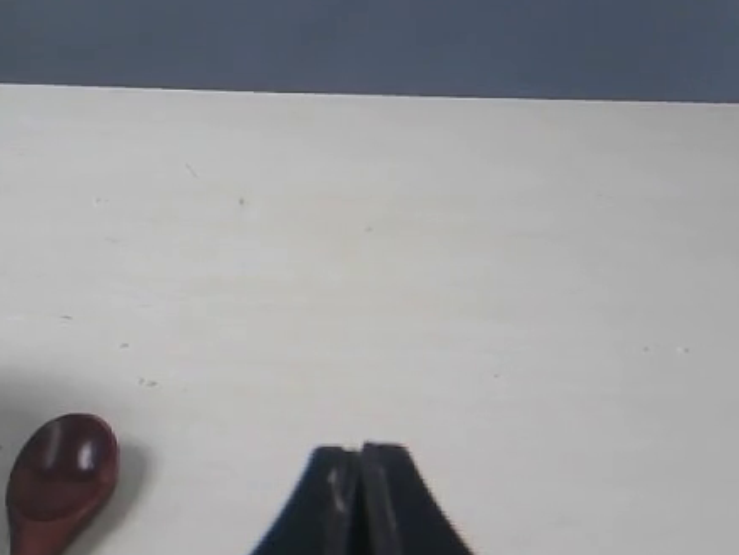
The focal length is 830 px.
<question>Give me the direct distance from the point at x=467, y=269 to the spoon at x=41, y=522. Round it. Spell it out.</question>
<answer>twenty-six centimetres</answer>
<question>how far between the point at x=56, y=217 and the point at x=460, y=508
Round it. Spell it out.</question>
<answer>thirty-one centimetres</answer>
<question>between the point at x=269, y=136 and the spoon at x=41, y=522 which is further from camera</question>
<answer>the point at x=269, y=136</answer>
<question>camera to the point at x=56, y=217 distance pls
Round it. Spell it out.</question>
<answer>fifty centimetres</answer>
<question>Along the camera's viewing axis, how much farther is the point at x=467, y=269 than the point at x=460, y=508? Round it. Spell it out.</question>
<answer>fourteen centimetres</answer>
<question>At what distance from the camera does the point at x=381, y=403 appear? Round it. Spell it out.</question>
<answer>thirty-eight centimetres</answer>
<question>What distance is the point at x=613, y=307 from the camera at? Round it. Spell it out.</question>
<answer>forty-four centimetres</answer>
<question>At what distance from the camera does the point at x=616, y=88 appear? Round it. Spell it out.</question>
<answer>ninety-one centimetres</answer>
